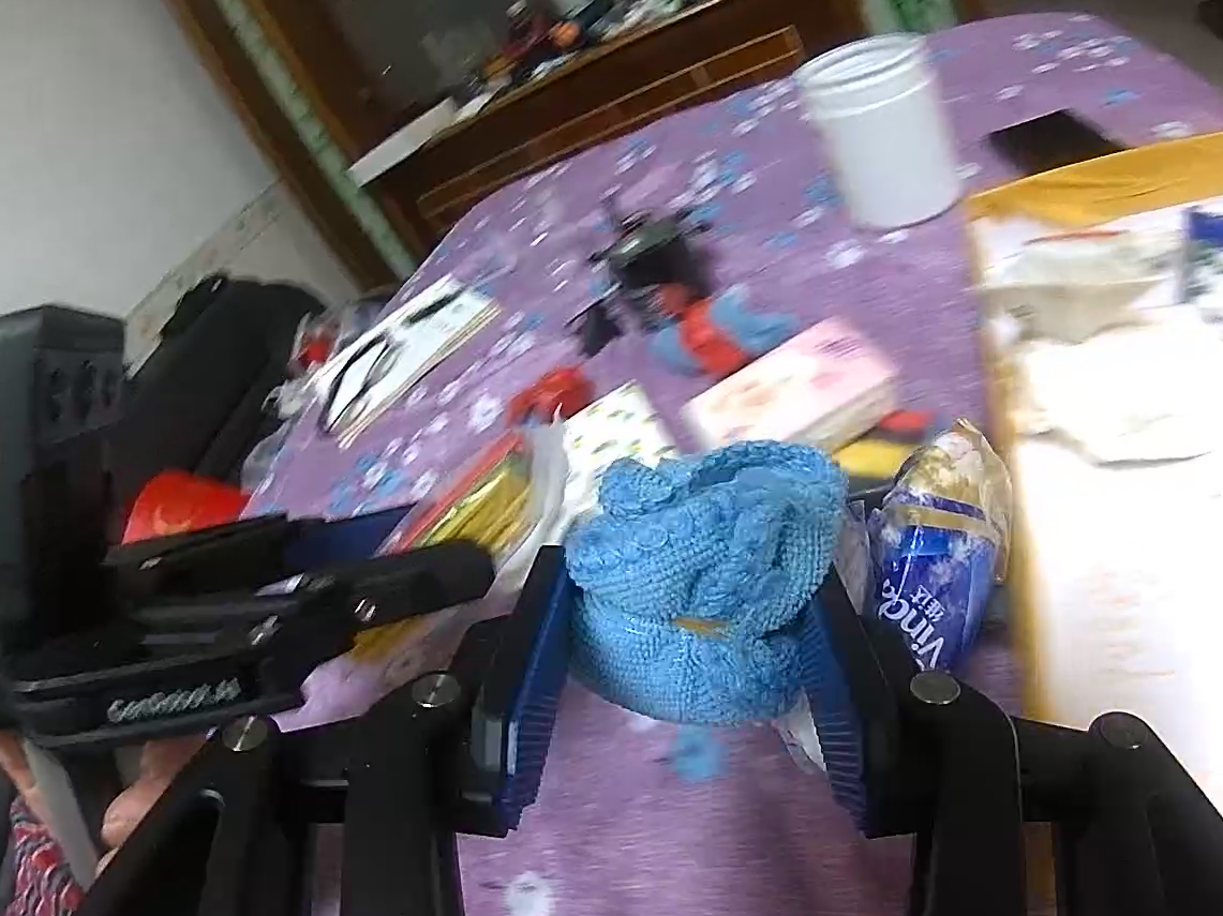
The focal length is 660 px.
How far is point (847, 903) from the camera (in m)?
0.143
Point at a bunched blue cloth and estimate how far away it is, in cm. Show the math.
Location: (715, 580)
Endpoints: (573, 584), (822, 584)
Size in the image = 822 − 573 = 249 px
Actual size ≈ 4.1 cm
Depth = focal length × actual size ÷ size in the image = 660 × 4.1 ÷ 249 = 10.9 cm
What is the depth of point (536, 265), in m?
0.627
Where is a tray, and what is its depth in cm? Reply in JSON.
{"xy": [1026, 470], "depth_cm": 21.9}
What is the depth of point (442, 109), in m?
1.467
